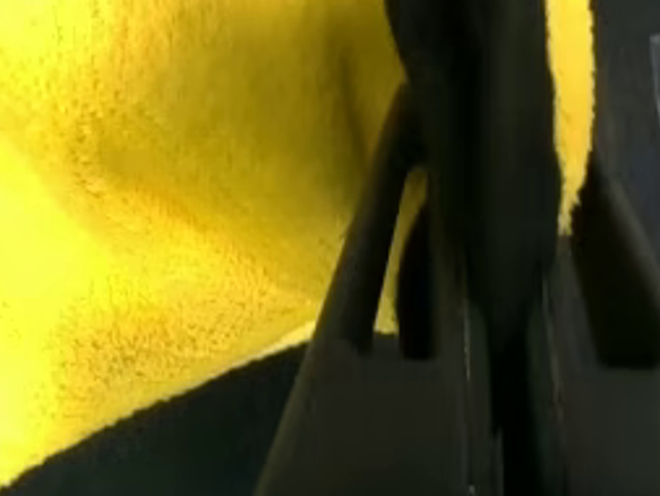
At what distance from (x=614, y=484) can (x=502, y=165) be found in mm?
38

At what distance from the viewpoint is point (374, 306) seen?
0.320ft

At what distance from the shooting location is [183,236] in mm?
158

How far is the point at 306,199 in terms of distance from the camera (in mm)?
157

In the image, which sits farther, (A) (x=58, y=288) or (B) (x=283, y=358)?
(B) (x=283, y=358)

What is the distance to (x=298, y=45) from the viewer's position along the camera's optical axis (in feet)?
0.492

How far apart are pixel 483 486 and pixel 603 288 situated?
0.032 meters

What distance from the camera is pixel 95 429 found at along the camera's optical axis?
0.161 m

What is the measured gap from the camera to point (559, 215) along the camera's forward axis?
102mm

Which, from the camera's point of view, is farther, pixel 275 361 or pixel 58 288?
pixel 275 361

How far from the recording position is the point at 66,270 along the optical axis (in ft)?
0.505

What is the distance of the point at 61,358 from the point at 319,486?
0.281 feet

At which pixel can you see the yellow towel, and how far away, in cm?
(9,53), 14.3 cm

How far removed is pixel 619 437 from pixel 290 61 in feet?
0.302

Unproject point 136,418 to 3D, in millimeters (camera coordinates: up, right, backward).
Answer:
(-34, -38, -173)

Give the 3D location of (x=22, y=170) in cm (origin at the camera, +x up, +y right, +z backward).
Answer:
(1.4, -5.3, -14.9)

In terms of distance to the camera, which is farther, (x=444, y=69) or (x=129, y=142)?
(x=129, y=142)

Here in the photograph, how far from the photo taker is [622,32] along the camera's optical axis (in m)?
0.197
